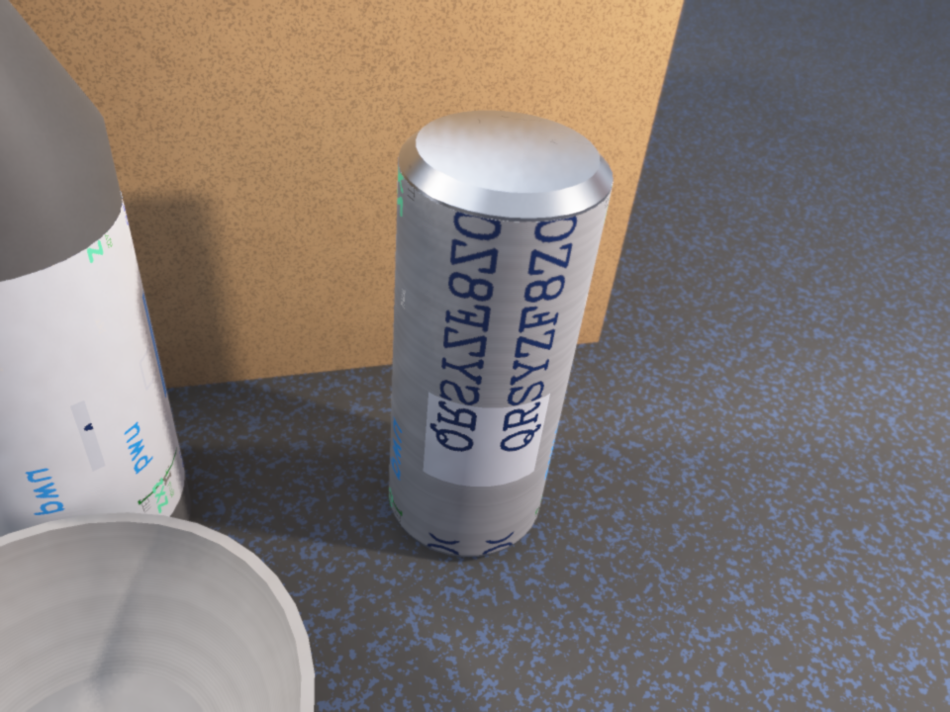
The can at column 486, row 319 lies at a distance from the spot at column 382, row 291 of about 0.120 m.
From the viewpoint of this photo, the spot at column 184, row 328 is 0.287 m away.
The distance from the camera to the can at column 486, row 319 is 0.187 m.
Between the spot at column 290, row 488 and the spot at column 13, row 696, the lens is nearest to the spot at column 13, row 696.
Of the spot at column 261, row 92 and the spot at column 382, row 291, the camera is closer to the spot at column 261, row 92.
